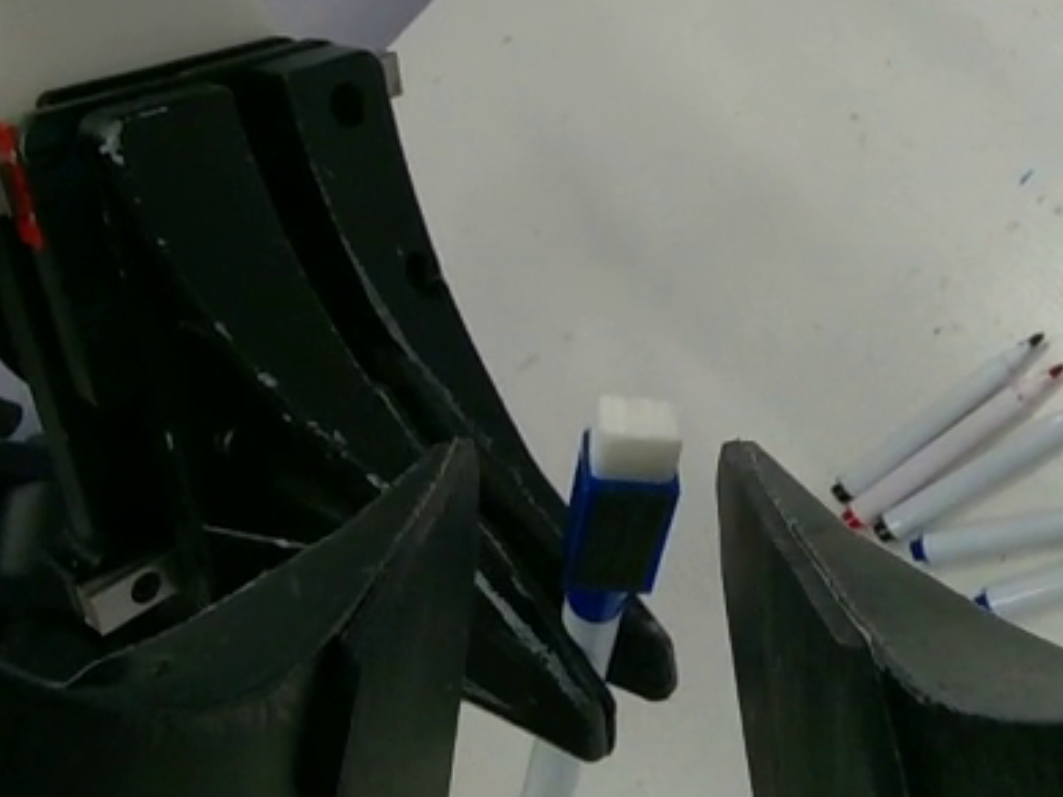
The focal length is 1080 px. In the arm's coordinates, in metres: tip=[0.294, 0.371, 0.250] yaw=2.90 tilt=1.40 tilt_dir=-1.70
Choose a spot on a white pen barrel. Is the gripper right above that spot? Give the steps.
White pen barrel: pixel (549, 784)
Spot straight below the gripper: (1035, 650)
Offset right in the image: about -0.043 m
Offset up in the image: about -0.044 m
Image right, in the arm's axes = (cos(yaw), sin(yaw)) = (cos(2.90), sin(2.90)) = (-0.971, 0.239)
Image up, in the arm's axes = (-sin(yaw), cos(yaw)) = (-0.239, -0.971)
Move = offset right * image right + offset up * image up = -0.043 * (-0.971, 0.239) + (-0.044) * (-0.239, -0.971) = (0.052, 0.032) m
Target = tip + move = (0.294, 0.371) + (0.052, 0.032) = (0.346, 0.403) m
Length of the move = sqrt(0.052^2 + 0.032^2) = 0.061 m
Lined up (within 0.02 m)? 0.061 >= 0.02, so no
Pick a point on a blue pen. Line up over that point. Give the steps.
Blue pen: pixel (628, 456)
Spot straight below the gripper: (1035, 650)
Offset right in the image: about 0.007 m (as if seen from straight overhead; perspective puts the point's pixel left of the landing spot)
Offset up in the image: about -0.008 m (as if seen from straight overhead; perspective puts the point's pixel above the landing spot)
Image right, in the arm's axes = (cos(yaw), sin(yaw)) = (cos(2.90), sin(2.90)) = (-0.971, 0.239)
Image up, in the arm's axes = (-sin(yaw), cos(yaw)) = (-0.239, -0.971)
Move = offset right * image right + offset up * image up = 0.007 * (-0.971, 0.239) + (-0.008) * (-0.239, -0.971) = (-0.005, 0.009) m
Target = tip + move = (0.294, 0.371) + (-0.005, 0.009) = (0.289, 0.380) m
Length of the move = sqrt((-0.005)^2 + 0.009^2) = 0.010 m
Lined up already (within 0.02 m)? 0.010 < 0.02, so yes
